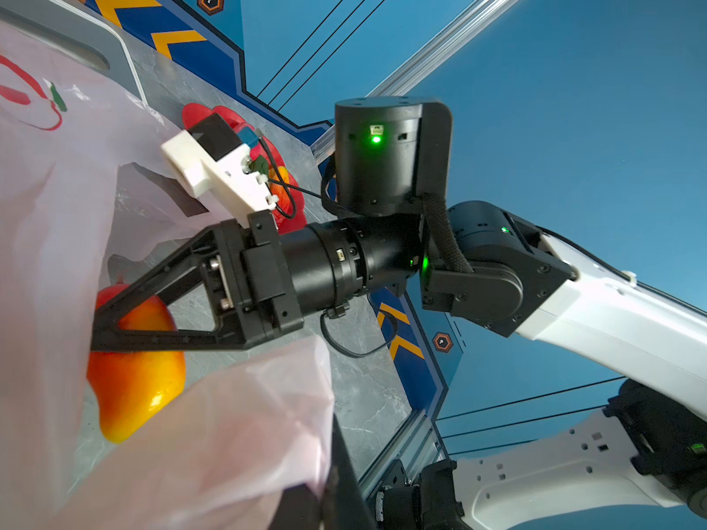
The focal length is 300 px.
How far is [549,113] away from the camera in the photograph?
0.67 metres

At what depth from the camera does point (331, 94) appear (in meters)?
0.75

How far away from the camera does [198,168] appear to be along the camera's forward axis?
0.18 m

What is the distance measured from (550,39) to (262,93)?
627mm

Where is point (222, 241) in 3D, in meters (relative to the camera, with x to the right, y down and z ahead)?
(-0.070, -0.012, 0.151)

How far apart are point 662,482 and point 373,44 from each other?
0.79 metres

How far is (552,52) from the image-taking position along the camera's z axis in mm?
670

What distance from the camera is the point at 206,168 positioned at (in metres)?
0.18

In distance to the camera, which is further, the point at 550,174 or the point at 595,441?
the point at 550,174

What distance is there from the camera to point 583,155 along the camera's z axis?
641mm

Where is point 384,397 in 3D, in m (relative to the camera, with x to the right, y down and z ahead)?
(0.057, 0.252, 0.619)

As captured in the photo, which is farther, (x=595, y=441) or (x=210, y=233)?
(x=595, y=441)

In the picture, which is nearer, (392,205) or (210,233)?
(210,233)

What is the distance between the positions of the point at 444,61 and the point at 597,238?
20.21 inches

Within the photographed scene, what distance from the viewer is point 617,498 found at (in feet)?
0.97

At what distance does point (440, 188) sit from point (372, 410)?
482 millimetres

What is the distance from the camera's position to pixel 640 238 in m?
0.60

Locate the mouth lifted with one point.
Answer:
(229, 413)
